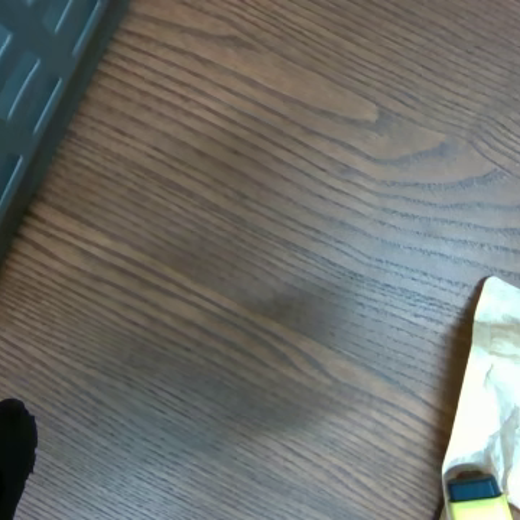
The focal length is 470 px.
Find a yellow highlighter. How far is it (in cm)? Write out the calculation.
Location: (471, 488)
Edge pixels: (447, 496), (504, 496)
Apparent span = 504 - 447 = 57 px
Physical span ≈ 2.5 cm
Depth = focal length * physical span / apparent span = 470 * 2.5 / 57 = 20.6 cm
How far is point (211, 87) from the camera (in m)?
0.24
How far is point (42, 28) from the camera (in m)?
0.17
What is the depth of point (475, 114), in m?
0.24
